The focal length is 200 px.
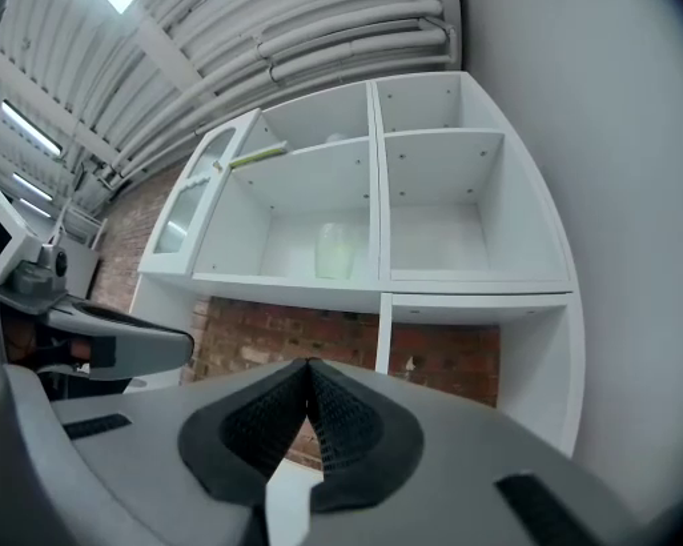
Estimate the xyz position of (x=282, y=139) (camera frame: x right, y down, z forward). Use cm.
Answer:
(-22.0, -53.0, 67.2)

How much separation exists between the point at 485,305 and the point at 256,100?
62.72 inches

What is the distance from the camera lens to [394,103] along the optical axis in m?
0.515

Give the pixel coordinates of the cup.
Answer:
(334, 251)

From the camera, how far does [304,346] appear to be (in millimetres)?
583

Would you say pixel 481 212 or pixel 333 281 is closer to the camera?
pixel 333 281

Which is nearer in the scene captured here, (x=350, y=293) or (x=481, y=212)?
(x=350, y=293)

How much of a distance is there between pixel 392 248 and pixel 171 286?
0.723 m

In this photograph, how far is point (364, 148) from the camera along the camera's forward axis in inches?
15.48

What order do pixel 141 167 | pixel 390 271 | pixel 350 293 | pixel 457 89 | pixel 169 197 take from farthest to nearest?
pixel 141 167 > pixel 169 197 > pixel 457 89 > pixel 350 293 > pixel 390 271

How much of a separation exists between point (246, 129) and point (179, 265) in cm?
47.6

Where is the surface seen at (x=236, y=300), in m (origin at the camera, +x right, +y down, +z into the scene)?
(-0.391, 0.109, 0.691)

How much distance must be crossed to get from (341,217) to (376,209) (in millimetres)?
310

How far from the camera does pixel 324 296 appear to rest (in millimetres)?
359

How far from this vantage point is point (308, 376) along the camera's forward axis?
102 mm

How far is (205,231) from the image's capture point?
0.409m

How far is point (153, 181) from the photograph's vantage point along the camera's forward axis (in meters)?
1.439

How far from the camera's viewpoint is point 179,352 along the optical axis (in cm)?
9.8
